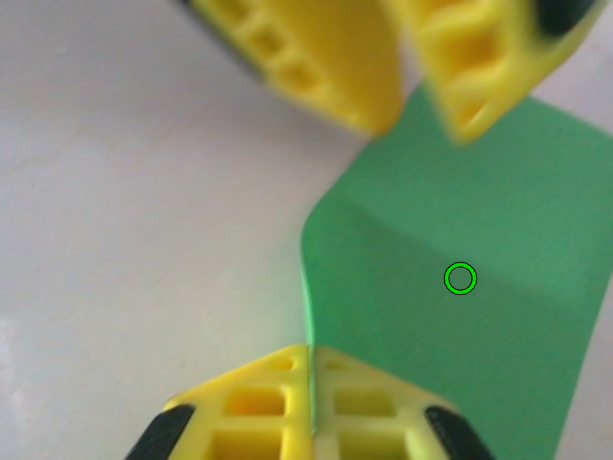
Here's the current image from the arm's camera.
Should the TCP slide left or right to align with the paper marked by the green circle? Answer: right
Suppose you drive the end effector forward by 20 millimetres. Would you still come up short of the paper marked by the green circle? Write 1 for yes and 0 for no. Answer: 1
